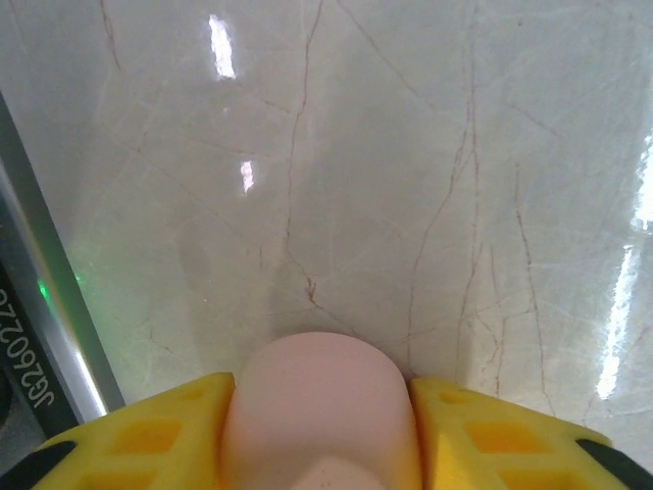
What depth would a depth sensor at the camera report for point column 505, row 309?
Answer:
It's roughly 0.081 metres from the lens.
what depth is the pink charging case seen at column 318, row 420 at
Answer:
It's about 0.066 metres away.
distance from camera to point column 652, row 264?
Answer:
Maybe 0.073 metres.
Give me the range from the camera to point column 182, row 205.
Answer:
The camera is 0.080 metres from point column 182, row 205.
Does point column 219, row 52 fall at a range of less than 0.03 metres from the camera?
Answer:
no
Point column 378, row 198: less than 0.1 metres from camera?
Answer:
yes
What depth would a depth sensor at the camera report for point column 49, row 110?
Answer:
Around 0.076 metres.
Give the depth of point column 227, row 177 relative to the camera.
Answer:
I'd estimate 0.077 metres.
